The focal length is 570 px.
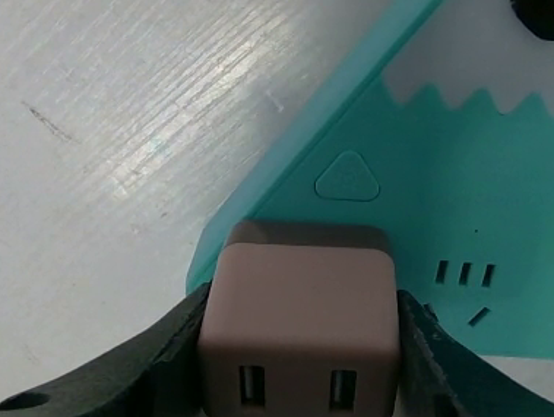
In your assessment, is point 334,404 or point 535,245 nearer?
point 334,404

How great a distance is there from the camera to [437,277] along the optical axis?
0.488 ft

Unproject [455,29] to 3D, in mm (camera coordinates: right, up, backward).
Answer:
(38, 38, -119)

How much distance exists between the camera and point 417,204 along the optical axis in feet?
0.456

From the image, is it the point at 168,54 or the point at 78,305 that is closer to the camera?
the point at 168,54

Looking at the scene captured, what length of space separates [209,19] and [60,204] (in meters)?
0.075

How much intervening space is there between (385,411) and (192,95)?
4.23 inches

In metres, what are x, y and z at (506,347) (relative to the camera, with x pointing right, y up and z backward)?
(0.066, -0.040, -0.157)

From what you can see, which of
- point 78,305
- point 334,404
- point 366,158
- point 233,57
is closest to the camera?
point 334,404

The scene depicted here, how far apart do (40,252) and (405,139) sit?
128mm

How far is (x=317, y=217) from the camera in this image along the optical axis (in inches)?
5.58

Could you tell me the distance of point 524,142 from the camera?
130 mm

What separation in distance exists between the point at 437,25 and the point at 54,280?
14.7cm

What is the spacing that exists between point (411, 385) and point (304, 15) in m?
0.110

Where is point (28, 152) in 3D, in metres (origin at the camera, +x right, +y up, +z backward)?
(-0.076, 0.017, -0.185)

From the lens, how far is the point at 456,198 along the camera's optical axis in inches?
5.42

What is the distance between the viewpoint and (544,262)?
14.5cm

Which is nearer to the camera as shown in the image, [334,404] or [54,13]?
[334,404]

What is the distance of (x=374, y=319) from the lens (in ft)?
0.363

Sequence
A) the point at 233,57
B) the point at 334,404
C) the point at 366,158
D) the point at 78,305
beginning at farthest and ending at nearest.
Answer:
the point at 78,305
the point at 233,57
the point at 366,158
the point at 334,404

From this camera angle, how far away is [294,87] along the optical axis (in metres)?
0.172

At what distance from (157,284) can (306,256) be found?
0.085 m

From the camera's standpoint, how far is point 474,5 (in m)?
0.117
